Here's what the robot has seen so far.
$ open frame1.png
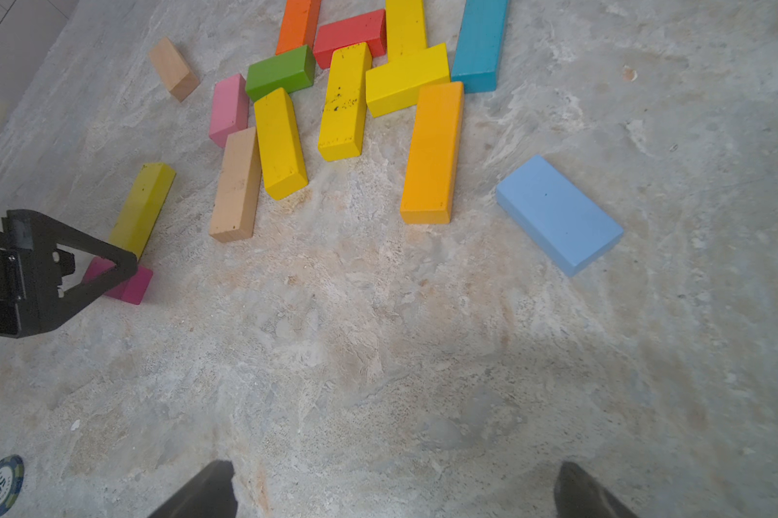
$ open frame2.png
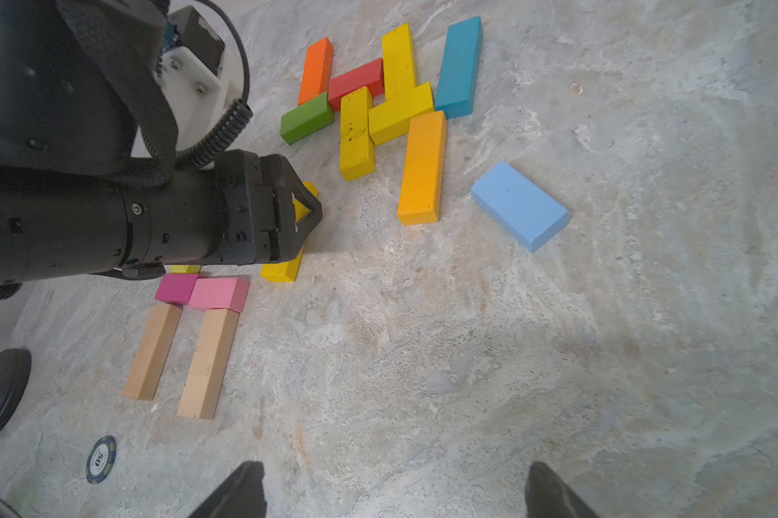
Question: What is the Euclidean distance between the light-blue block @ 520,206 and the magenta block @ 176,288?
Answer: About 0.341 m.

